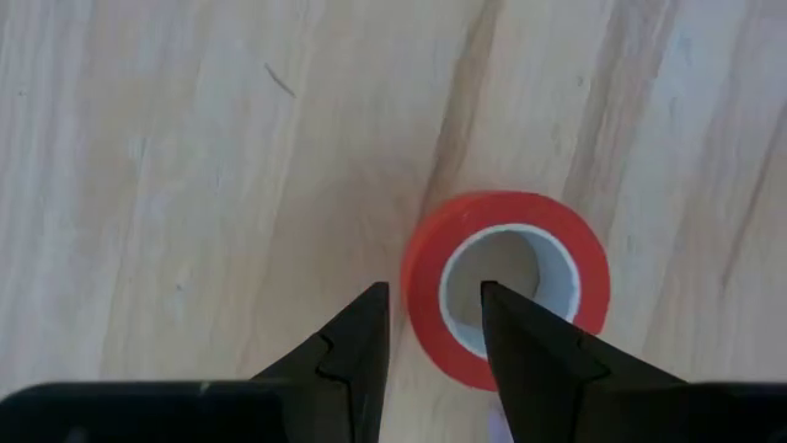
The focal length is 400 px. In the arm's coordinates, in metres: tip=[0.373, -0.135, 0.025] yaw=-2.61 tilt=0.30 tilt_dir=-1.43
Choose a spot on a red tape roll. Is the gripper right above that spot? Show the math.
Red tape roll: pixel (476, 214)
Spot straight below the gripper: (430, 291)
Error right in the image ≈ 0.013 m
Error up in the image ≈ 0.022 m
Image right, in the arm's axes = (cos(yaw), sin(yaw)) = (cos(-2.61), sin(-2.61)) = (-0.862, -0.507)
Image up, in the arm's axes = (-sin(yaw), cos(yaw)) = (0.507, -0.862)
Move = error right × image right + error up × image up = 0.013 × (-0.862, -0.507) + 0.022 × (0.507, -0.862) = (0.000, -0.026) m
Target = tip + move = (0.373, -0.135) + (0.000, -0.026) = (0.373, -0.161) m
Distance to move = √(0.000² + (-0.026)²) = 0.026 m
Lined up (within 0.02 m)? 0.026 ≥ 0.02, so no
